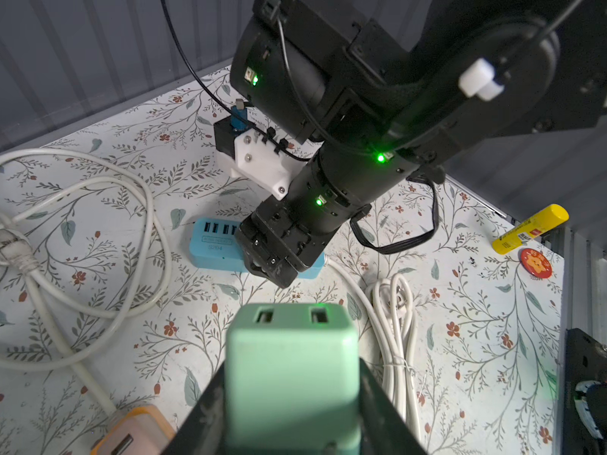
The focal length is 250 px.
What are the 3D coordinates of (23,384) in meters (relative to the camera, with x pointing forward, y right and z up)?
(0.212, -0.247, -0.129)

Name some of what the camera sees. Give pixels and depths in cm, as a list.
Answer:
- mint green plug (291, 366): 6.7 cm
- pink plug (128, 433): 16.1 cm

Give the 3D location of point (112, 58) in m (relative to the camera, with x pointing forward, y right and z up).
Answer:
(0.383, -0.298, 0.247)

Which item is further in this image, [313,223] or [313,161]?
[313,223]

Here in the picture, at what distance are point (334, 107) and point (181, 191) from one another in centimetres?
27.9

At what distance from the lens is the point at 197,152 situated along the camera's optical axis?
0.390 meters

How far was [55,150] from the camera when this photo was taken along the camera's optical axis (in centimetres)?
32.1

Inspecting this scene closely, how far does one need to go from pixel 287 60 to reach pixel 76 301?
11.21 inches

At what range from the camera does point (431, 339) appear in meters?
0.328

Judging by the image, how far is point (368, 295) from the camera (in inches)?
13.27

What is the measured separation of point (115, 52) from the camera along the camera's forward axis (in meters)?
0.381

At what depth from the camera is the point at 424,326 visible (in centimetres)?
33.4

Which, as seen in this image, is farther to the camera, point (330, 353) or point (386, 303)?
point (386, 303)

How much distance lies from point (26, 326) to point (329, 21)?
13.84 inches

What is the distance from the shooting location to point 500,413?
0.995 feet

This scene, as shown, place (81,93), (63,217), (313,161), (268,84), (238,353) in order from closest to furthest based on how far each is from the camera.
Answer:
(238,353)
(268,84)
(313,161)
(63,217)
(81,93)

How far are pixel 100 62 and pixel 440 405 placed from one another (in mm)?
629

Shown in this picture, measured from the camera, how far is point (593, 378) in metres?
0.346
